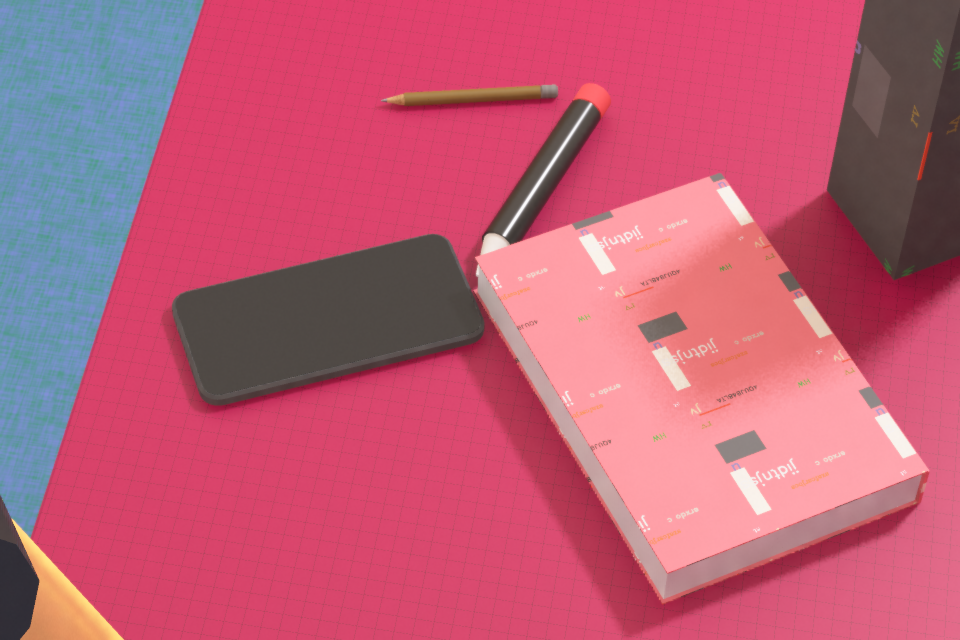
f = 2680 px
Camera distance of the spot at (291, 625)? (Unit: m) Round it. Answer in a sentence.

That's 1.3 m.

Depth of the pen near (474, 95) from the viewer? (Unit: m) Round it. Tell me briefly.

Roughly 1.5 m from the viewpoint.

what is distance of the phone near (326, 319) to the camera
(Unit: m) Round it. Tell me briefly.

1.4 m, roughly.

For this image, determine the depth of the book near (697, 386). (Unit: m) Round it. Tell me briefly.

1.3 m or so.

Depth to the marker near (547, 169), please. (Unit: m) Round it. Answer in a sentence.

It's about 1.4 m away.

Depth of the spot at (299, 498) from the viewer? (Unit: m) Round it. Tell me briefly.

Roughly 1.3 m.

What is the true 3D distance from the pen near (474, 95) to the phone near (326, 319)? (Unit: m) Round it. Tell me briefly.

approx 0.2 m

